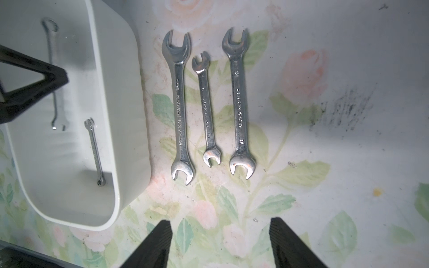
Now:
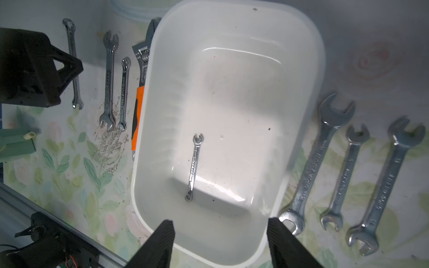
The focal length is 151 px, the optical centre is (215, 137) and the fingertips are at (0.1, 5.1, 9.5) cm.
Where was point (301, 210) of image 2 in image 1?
[186, 156]
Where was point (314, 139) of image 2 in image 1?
[172, 83]
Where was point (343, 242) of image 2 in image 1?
[231, 174]
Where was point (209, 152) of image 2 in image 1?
[103, 132]
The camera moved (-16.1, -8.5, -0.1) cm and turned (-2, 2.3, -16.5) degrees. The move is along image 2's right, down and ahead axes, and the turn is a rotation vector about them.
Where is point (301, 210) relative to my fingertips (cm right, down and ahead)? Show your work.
Match in image 1: (186, 156)
Lens distortion: small
With the camera's turn undone = (186, 156) rotated by (2, -2.3, 16.5) degrees = (176, 141)
Disparity in x = 176 - 301 = -125 px
Pixels from centre = 176 - 215 = -39 px
Depth = (focal length · move right - pixels from centre · move ahead) / disparity = (151 · (-16.1) - (-39) · (-0.1)) / (-125) = (-2431.1 - 3.9) / (-125) = -2435 / (-125) = 19.5 cm
Right of the camera ≈ 11.3 cm
Down from the camera ≈ 8.9 cm
From the fingertips = (right, down, depth) - fingertips = (11.3, 8.9, 19.5) - (0.1, 5.1, 9.5) = (11.2, 3.8, 10.0) cm
Is that point where the fingertips would close? no
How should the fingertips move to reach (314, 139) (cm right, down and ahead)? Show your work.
Match in image 1: (172, 83)
Lens distortion: small
With the camera's turn undone = (172, 83) rotated by (2, -2.3, 16.5) degrees = (183, 65)
Disparity in x = 183 - 314 = -131 px
Pixels from centre = 183 - 215 = -32 px
Depth = (focal length · move right - pixels from centre · move ahead) / disparity = (151 · (-16.1) - (-32) · (-0.1)) / (-131) = (-2431.1 - 3.2) / (-131) = -2434.3 / (-131) = 18.6 cm
Right of the camera ≈ 12.4 cm
Down from the camera ≈ 0.3 cm
From the fingertips = (right, down, depth) - fingertips = (12.4, 0.3, 18.6) - (0.1, 5.1, 9.5) = (12.3, -4.8, 9.1) cm
Is that point where the fingertips would close? no
